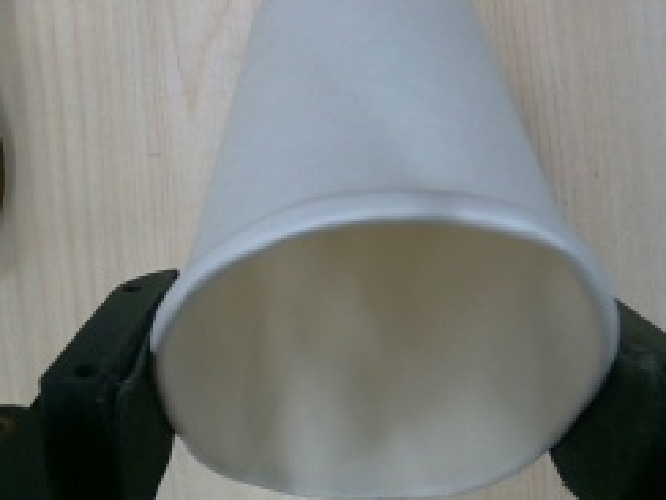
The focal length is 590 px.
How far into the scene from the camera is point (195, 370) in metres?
0.075

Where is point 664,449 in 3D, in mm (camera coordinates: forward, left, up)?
(68, -38, -23)

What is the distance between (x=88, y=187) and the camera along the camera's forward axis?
0.688ft

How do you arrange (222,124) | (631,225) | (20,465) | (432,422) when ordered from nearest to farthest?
(20,465), (432,422), (631,225), (222,124)

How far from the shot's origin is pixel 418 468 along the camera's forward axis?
0.281ft

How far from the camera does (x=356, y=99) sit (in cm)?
6.8

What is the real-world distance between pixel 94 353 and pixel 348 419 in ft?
0.119

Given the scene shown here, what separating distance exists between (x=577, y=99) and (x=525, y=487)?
0.120 meters

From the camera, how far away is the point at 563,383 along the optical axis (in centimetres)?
7.7

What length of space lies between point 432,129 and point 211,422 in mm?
48

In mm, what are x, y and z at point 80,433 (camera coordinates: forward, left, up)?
(66, 29, -21)

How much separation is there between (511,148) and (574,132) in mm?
128

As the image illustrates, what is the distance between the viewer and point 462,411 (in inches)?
3.29

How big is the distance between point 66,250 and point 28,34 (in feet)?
0.267

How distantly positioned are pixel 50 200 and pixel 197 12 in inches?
3.38

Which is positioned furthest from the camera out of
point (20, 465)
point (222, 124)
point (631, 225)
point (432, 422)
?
point (222, 124)

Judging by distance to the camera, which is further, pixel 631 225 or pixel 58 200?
pixel 58 200

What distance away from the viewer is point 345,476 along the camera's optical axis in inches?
3.37

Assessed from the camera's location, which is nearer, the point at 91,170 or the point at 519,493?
the point at 519,493

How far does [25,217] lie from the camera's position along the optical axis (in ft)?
0.701

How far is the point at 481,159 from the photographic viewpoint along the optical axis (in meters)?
0.065

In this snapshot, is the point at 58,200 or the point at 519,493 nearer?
the point at 519,493

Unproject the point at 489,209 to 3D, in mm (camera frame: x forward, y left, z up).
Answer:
(59, -15, 4)
